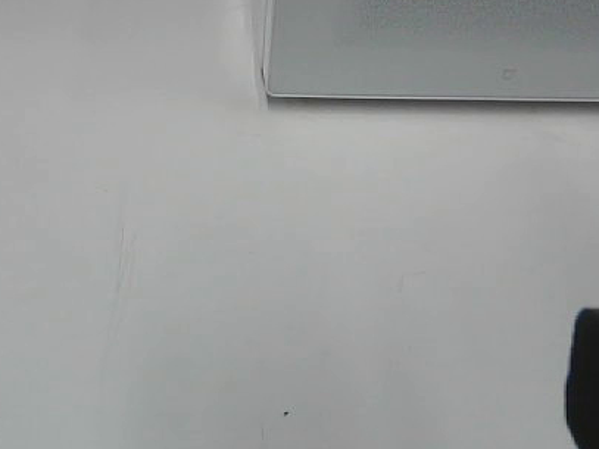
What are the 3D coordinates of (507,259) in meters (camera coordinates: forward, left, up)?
(0.443, -0.125, -0.021)

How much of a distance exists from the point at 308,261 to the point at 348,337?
5.5cm

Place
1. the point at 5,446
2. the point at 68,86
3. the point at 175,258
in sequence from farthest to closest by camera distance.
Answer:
the point at 68,86 → the point at 175,258 → the point at 5,446

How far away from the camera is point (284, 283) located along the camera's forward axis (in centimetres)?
42.7

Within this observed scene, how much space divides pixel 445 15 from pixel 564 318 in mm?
196

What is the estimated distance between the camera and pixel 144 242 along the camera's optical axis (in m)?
0.442

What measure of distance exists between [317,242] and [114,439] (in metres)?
0.163

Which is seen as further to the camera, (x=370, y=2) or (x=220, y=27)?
(x=220, y=27)

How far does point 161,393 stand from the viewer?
0.381 meters

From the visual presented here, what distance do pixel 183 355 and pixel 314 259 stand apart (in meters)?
0.097

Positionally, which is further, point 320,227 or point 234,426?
point 320,227

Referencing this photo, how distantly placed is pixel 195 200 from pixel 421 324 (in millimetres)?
161

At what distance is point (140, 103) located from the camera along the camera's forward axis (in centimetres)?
51.9

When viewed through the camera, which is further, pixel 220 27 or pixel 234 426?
pixel 220 27

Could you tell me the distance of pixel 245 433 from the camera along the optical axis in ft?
1.213

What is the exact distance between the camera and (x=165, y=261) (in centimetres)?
43.3

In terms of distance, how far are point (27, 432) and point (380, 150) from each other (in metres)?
0.278

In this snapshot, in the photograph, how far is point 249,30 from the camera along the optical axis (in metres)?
0.577

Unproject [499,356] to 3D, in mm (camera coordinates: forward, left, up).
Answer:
(403, -109, -72)

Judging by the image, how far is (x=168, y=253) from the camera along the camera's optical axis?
0.437m

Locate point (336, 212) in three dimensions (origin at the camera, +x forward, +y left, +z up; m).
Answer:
(0.462, -0.023, 0.008)

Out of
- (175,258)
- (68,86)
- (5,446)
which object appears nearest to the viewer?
(5,446)

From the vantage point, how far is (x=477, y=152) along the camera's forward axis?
499 millimetres
